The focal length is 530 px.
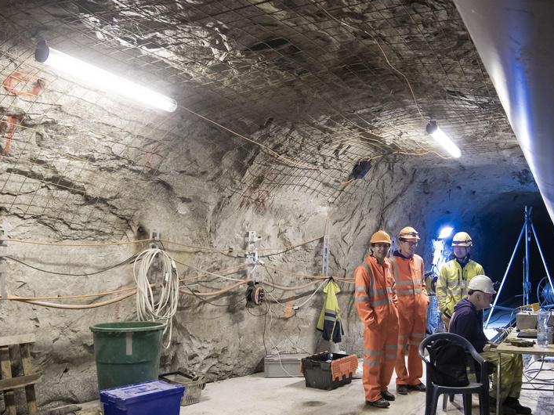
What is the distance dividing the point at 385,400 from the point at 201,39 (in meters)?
4.00

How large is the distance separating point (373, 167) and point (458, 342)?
16.2 feet

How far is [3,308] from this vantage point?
5.38 m

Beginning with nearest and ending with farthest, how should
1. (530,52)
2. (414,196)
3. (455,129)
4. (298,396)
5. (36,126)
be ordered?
(530,52) → (36,126) → (298,396) → (455,129) → (414,196)

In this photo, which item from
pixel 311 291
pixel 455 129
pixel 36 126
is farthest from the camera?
pixel 311 291

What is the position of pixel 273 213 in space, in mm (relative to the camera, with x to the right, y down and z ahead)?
(-34, 100, 8079)

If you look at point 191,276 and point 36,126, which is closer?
point 36,126

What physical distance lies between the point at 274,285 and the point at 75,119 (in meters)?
3.89

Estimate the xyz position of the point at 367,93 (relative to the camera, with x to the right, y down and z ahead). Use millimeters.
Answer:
(1042, -1278, 6032)

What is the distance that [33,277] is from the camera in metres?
5.63

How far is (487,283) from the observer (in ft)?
16.3

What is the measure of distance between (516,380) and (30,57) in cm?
518

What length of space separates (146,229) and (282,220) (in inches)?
92.0

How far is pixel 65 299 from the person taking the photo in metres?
5.87

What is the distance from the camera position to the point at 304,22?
431 cm

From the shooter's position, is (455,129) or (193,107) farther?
(455,129)

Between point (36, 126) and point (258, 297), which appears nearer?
point (36, 126)

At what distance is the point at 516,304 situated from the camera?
60.7 ft

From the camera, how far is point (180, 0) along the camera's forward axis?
3.98m

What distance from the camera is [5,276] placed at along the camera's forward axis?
5.39 metres

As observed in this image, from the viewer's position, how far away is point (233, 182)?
724cm

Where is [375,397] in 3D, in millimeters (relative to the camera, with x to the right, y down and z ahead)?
(1065, 2047, 5518)

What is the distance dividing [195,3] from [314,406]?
4089 mm
